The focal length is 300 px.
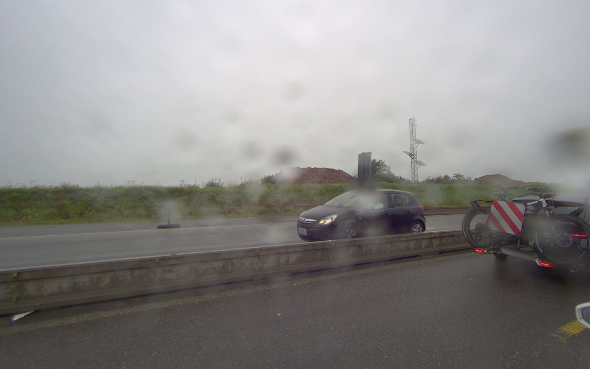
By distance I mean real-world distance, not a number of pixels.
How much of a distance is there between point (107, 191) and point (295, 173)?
2212 centimetres

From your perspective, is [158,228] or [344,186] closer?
[158,228]

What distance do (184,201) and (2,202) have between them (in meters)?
8.65

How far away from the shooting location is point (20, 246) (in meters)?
7.04

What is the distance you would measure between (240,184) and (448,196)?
2069 cm

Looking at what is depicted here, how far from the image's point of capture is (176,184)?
20770mm

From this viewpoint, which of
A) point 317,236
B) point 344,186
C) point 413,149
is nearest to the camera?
point 317,236

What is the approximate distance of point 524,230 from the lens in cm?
462

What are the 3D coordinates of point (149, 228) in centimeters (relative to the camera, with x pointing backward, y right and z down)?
(-1038, -508, 136)

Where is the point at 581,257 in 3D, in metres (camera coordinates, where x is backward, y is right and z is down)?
(-4.49, 4.22, 1.00)

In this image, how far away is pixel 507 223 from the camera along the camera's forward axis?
4721 mm

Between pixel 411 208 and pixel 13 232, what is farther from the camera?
pixel 13 232

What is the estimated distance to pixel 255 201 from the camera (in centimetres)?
2138

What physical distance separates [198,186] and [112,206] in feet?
19.7

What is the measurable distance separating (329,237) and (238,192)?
1485 centimetres

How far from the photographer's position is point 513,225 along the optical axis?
4.71m

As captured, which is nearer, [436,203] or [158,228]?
[436,203]

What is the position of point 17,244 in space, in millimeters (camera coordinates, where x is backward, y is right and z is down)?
(-7381, -6818, 1350)

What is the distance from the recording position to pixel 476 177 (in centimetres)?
511

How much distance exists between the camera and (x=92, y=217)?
14.3m

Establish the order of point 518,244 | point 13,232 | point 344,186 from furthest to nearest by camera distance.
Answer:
point 344,186, point 13,232, point 518,244

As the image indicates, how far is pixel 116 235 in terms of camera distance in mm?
8865

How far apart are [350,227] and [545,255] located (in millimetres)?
4172
